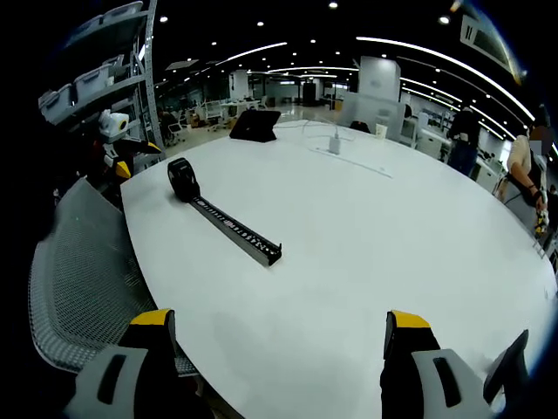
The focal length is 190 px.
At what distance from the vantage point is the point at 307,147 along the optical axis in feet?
1.87

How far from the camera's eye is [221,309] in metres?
0.18

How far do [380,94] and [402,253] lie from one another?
16.536 feet

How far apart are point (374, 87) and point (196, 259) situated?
5238 millimetres

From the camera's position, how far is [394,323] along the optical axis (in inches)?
3.10

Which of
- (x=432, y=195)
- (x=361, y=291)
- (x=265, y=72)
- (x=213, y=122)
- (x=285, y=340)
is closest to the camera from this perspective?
(x=285, y=340)

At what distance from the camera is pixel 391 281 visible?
0.20 meters

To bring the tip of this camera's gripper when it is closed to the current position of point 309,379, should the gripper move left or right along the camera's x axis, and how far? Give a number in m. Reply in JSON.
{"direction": "right", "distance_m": 0.022}

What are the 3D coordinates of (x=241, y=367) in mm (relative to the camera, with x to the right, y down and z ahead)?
(-37, 137, 130)

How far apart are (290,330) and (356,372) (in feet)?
0.27

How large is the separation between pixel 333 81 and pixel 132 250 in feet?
20.03

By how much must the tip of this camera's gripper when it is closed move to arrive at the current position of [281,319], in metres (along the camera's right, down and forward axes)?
(-0.004, 0.040, 0.047)

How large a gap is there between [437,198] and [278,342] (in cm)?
50.9

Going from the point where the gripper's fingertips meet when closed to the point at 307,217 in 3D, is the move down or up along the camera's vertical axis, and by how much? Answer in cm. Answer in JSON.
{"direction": "up", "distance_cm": 6.8}

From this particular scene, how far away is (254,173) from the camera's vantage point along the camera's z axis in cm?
42.3

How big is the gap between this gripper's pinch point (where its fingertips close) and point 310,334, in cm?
6.7

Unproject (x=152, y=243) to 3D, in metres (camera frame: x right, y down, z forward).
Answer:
(-0.211, 0.037, 0.247)

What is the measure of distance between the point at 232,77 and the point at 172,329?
20.861 ft

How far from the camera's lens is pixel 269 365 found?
134mm

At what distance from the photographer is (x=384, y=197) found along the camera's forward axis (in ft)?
1.15

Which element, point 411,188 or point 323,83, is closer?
point 411,188

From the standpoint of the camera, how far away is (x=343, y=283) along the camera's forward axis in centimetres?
20.5

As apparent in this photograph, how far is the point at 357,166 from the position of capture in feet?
1.55

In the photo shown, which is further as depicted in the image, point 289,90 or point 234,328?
point 289,90

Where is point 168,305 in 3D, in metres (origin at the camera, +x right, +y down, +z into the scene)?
(-0.133, 0.099, 0.173)

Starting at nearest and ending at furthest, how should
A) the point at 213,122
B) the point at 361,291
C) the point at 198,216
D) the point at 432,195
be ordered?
the point at 361,291
the point at 198,216
the point at 432,195
the point at 213,122

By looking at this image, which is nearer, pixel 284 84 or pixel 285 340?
pixel 285 340
